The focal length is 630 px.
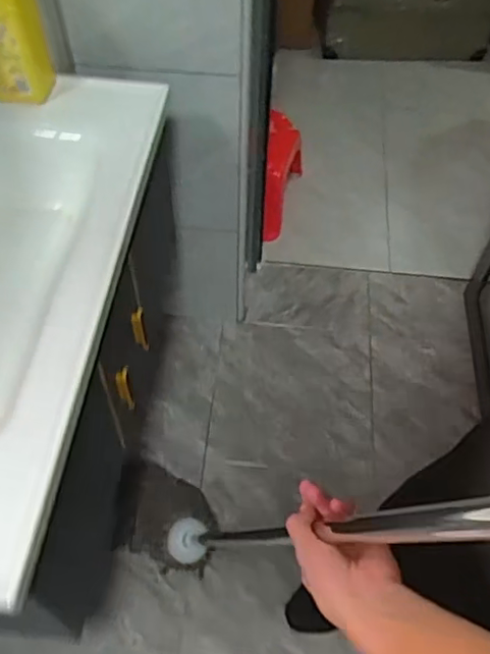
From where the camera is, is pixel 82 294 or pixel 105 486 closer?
pixel 82 294

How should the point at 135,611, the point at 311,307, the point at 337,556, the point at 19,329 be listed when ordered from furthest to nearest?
the point at 311,307 > the point at 135,611 > the point at 19,329 > the point at 337,556

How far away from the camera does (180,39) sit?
106.4 cm

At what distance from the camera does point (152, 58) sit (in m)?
1.078

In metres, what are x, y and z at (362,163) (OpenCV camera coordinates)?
(0.400, -0.558, 2.109)

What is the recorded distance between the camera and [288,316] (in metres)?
1.717

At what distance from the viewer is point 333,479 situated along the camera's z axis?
1.500 meters

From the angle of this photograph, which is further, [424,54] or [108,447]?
[424,54]

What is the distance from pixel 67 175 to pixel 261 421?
805mm

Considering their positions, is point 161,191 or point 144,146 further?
point 161,191

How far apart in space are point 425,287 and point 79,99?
3.718ft

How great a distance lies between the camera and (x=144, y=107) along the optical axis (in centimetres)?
102.7

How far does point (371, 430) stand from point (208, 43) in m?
0.937

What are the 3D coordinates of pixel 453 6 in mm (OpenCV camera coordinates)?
(751, -1151, 2191)

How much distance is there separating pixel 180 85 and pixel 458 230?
1236 millimetres

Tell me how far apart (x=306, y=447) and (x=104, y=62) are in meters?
0.955

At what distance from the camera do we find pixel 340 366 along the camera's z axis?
5.489ft

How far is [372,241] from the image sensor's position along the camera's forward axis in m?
1.940

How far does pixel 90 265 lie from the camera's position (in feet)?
3.300

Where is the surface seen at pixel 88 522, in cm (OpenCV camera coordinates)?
(-33.4, 41.5, 136.2)

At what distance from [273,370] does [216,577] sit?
20.81 inches

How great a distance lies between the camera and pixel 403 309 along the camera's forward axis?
5.755 ft

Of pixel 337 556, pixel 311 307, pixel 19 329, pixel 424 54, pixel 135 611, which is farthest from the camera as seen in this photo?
pixel 424 54
